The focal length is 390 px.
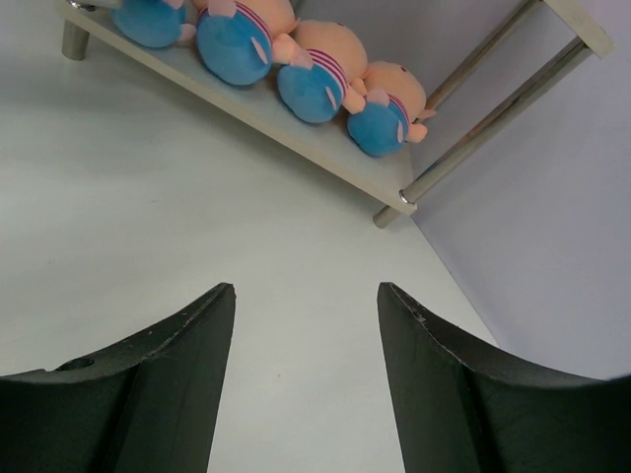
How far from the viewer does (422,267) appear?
61.6cm

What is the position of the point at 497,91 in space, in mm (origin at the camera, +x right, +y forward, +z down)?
(274, 576, -224)

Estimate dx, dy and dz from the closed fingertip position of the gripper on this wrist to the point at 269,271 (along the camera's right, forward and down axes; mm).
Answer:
(-47, 285, 15)

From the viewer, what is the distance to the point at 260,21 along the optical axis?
17.80 inches

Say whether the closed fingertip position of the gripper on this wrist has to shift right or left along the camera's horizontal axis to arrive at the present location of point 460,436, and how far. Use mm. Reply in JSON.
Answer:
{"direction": "right", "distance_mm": 30}

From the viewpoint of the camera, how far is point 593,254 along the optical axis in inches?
20.84

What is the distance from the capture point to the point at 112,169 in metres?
0.391

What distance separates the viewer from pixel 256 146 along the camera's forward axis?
0.548 meters

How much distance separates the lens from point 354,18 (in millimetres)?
720

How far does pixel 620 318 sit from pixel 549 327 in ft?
0.298

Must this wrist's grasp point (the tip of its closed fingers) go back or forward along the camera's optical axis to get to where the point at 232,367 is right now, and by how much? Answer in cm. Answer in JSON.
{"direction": "forward", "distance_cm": 19.8}

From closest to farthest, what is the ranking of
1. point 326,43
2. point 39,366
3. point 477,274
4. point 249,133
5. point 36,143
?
point 39,366 → point 36,143 → point 326,43 → point 249,133 → point 477,274

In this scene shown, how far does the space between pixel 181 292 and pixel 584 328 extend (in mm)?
555

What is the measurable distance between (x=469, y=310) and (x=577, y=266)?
16.6 centimetres

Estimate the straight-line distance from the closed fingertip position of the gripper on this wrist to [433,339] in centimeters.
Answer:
6.6

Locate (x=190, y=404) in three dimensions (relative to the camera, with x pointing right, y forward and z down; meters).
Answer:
(-0.031, 0.095, 0.041)

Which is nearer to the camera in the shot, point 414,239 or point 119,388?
point 119,388

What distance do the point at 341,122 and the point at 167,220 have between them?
12.25 inches

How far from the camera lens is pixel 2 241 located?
299mm

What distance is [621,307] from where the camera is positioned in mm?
517

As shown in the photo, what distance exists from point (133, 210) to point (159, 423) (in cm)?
34.4

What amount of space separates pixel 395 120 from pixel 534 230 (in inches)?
10.58

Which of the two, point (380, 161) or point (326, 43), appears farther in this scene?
point (380, 161)

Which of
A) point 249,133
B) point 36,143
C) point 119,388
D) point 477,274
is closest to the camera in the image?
point 119,388

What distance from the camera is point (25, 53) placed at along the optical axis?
41.0 centimetres

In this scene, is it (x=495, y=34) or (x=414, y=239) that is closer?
(x=495, y=34)

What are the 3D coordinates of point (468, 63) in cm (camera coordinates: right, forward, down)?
(22.9, 57.1, -26.3)
